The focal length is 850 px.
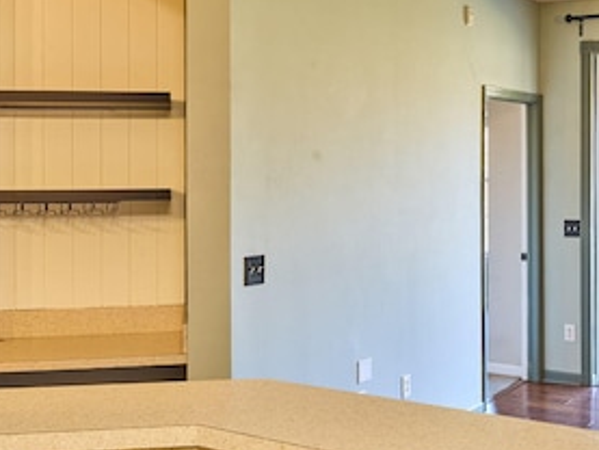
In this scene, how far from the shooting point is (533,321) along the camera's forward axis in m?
5.81

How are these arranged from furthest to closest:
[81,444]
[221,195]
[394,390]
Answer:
[394,390]
[221,195]
[81,444]

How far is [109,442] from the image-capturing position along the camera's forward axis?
153cm

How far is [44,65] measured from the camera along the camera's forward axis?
138 inches

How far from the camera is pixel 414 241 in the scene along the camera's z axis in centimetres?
443

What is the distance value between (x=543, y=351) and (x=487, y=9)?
2373mm

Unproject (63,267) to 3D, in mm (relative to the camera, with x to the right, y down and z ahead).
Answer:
(-947, 165, 3581)

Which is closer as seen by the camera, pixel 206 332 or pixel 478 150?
pixel 206 332

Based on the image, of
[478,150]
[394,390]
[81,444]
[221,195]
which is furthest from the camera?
[478,150]

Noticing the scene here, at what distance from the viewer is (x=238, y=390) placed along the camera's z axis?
182 cm

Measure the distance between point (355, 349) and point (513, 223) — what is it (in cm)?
230

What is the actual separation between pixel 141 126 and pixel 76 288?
0.71 m

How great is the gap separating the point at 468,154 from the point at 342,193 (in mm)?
1368

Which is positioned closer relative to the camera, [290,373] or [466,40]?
[290,373]

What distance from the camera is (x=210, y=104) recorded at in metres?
3.22

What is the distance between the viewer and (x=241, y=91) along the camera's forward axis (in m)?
3.26

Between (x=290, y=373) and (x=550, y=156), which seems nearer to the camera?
(x=290, y=373)

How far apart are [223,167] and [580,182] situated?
3226 millimetres

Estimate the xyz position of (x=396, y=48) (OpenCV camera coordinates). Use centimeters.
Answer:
(49, -89, 425)

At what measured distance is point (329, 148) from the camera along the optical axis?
3788mm

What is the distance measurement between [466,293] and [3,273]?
8.45 ft

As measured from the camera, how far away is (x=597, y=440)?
141 cm

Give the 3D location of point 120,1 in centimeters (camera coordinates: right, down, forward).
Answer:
(-73, -92, 353)
